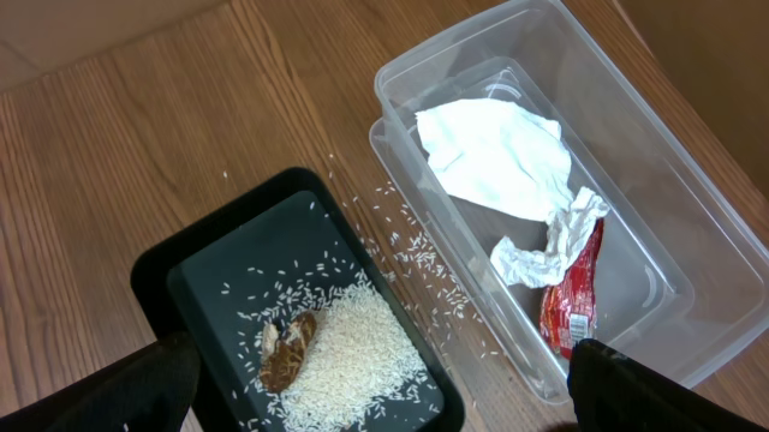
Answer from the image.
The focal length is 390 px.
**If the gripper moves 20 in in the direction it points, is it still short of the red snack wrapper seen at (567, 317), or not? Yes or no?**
no

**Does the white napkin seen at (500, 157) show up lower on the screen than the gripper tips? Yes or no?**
no

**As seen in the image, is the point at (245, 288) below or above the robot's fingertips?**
above

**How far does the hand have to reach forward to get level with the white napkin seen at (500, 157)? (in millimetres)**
306

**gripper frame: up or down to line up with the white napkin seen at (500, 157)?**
down

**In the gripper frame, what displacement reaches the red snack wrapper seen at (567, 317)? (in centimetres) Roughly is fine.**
right 16, down 16 and forward 20

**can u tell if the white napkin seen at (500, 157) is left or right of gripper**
right

